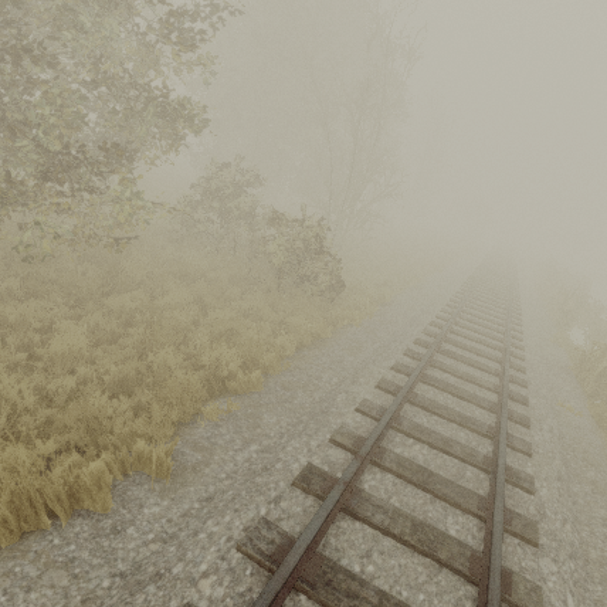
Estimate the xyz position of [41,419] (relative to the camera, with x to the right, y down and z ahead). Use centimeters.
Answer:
(-292, 126, 557)

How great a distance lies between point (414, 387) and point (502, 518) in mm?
3031

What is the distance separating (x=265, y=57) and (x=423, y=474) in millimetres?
22374

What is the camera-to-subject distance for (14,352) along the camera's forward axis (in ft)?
23.0

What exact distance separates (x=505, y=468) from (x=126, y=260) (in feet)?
31.1

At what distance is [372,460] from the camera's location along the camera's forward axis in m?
5.58

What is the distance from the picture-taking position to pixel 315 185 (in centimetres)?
2868

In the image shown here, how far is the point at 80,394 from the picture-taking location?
6.42 meters

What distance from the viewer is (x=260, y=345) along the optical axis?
8133 millimetres

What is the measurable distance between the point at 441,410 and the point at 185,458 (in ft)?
13.2

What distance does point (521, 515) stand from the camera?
5270mm

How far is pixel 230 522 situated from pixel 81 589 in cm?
116

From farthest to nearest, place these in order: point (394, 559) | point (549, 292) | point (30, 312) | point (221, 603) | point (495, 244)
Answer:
1. point (495, 244)
2. point (549, 292)
3. point (30, 312)
4. point (394, 559)
5. point (221, 603)

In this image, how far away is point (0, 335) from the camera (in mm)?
7416

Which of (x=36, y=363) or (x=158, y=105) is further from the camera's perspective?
(x=158, y=105)

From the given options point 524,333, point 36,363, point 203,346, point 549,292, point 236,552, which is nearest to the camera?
point 236,552

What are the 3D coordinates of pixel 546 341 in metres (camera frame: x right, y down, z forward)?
(7.93, 1.17, 14.36)

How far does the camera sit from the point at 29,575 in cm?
364

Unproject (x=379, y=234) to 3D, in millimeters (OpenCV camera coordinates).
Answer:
(5466, -5008, 31570)

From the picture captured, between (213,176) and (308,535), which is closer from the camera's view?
(308,535)

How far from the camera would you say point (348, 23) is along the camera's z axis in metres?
24.8

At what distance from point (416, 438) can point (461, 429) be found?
108 centimetres

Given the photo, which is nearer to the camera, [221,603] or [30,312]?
[221,603]
